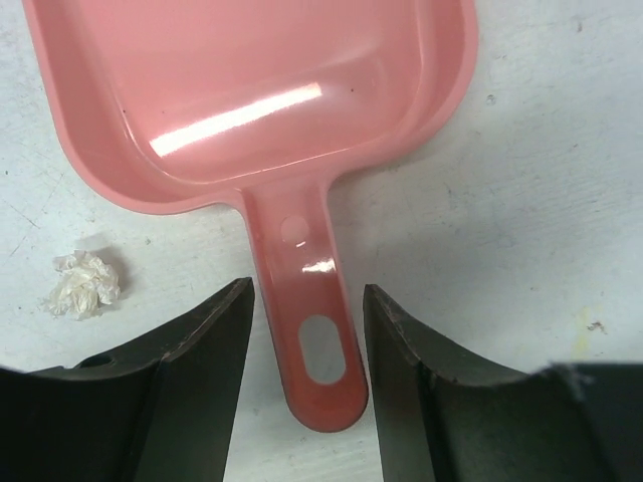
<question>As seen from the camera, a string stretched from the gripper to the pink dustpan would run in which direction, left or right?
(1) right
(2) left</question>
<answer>(2) left</answer>
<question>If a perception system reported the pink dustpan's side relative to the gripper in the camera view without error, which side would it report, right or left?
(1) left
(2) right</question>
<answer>(1) left</answer>
